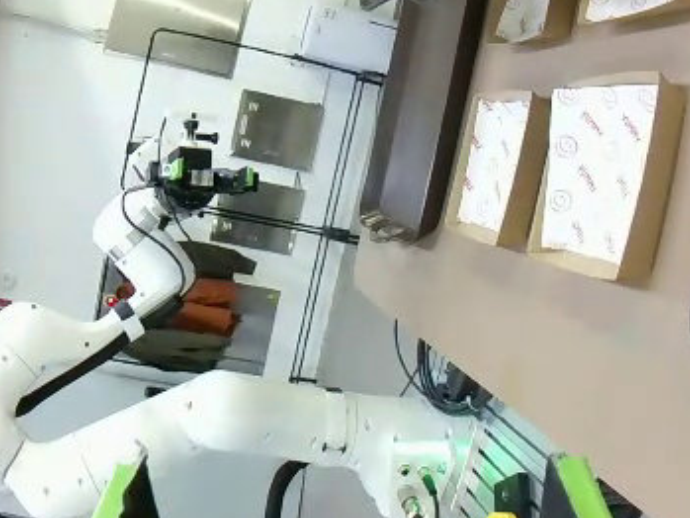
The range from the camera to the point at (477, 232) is 692 millimetres.
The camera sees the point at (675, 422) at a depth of 410 millimetres.
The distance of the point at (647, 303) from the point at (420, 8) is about 722 millimetres.
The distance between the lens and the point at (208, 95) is 4290 millimetres.
